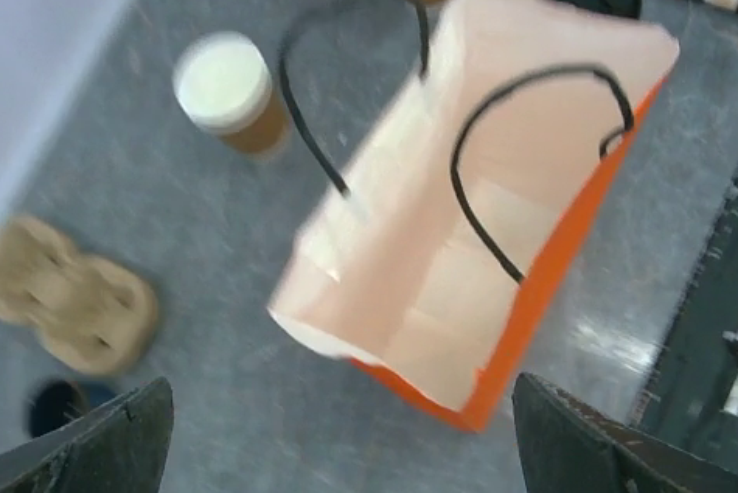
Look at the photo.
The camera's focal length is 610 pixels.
Q1. Check whether the width of the lid at pixel column 222, row 81 is under 6.5cm. Write 1 for yes and 0 for no.
A1. 0

Q2. Work out how far the lid at pixel column 222, row 81 is from the camera's viewpoint.
A2. Approximately 56cm.

